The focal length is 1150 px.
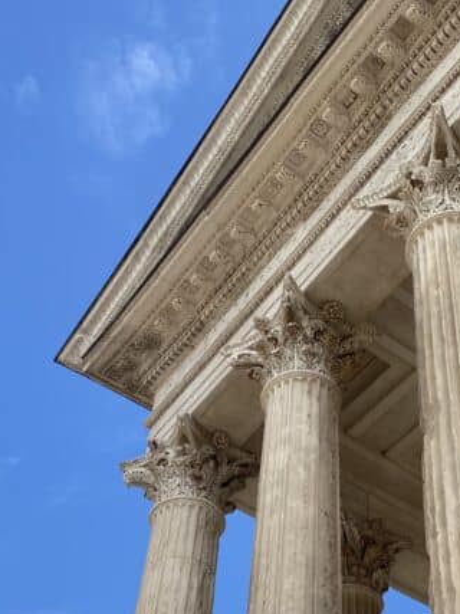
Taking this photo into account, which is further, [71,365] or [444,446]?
[71,365]

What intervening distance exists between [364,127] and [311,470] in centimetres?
404

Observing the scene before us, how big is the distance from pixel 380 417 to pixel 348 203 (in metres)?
3.58

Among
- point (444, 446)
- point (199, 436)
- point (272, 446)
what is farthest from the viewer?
point (199, 436)

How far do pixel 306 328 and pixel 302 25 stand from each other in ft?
13.6

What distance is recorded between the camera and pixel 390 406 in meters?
14.8

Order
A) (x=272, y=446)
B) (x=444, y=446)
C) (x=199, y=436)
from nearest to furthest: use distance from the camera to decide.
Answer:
1. (x=444, y=446)
2. (x=272, y=446)
3. (x=199, y=436)

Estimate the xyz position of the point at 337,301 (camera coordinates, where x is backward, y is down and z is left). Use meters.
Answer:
(-12.64, -0.06, -1.17)

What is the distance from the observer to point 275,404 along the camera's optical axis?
11.9 m

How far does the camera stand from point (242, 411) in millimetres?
13686

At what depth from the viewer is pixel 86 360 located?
51.7 ft

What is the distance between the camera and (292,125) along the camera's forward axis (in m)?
13.3

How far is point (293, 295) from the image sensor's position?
12555mm

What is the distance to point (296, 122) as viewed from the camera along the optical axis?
13312 millimetres

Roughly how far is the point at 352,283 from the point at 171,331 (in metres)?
3.31

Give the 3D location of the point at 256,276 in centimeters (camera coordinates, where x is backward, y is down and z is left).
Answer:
(-1390, -35, -32)

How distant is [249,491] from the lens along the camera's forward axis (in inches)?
573

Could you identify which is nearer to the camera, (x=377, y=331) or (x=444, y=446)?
(x=444, y=446)

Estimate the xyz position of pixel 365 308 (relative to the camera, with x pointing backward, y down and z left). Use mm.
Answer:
(-12688, 15, -1492)

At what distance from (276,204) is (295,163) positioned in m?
0.56

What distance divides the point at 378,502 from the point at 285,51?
19.4 ft

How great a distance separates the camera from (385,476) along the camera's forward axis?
15.4m
